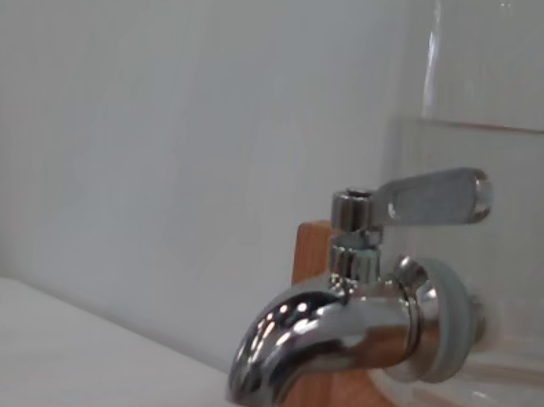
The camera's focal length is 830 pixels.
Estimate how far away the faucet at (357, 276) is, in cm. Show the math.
Physical size ≈ 4.4 cm
Opposite edges: (344, 191), (371, 367)
Size in the image = √((371 - 344)² + (367 - 191)²) = 178 px
Distance from the camera = focal length × physical size / size in the image = 830 × 4.4 / 178 = 20.5 cm
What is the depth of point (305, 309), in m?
0.201
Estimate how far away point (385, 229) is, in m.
0.226
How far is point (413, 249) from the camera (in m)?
0.224
